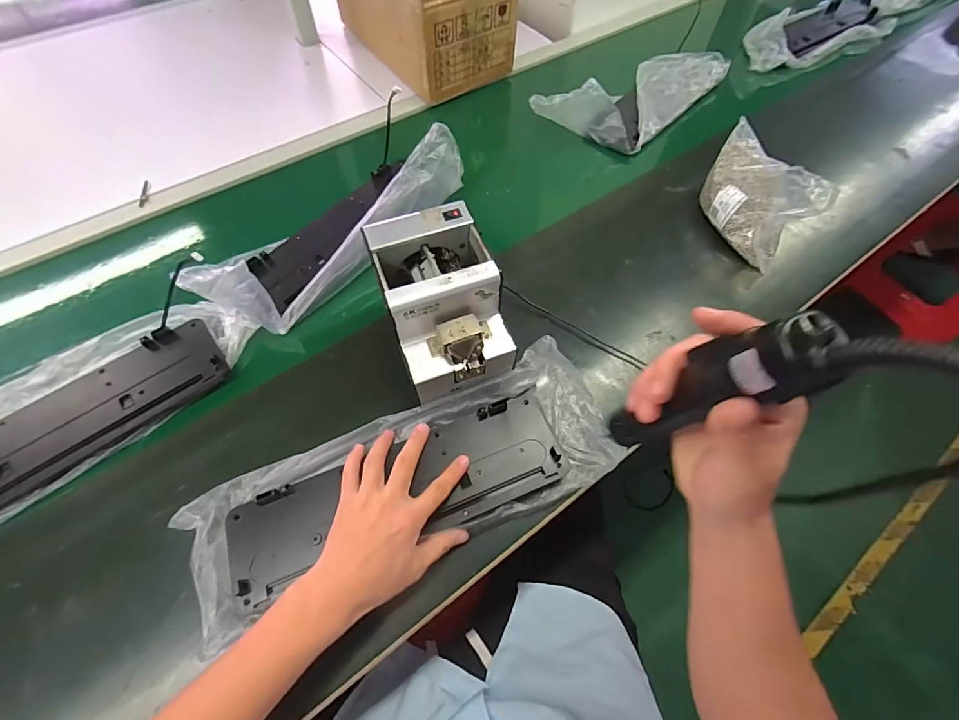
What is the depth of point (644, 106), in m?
0.766
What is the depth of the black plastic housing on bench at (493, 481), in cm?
46.1
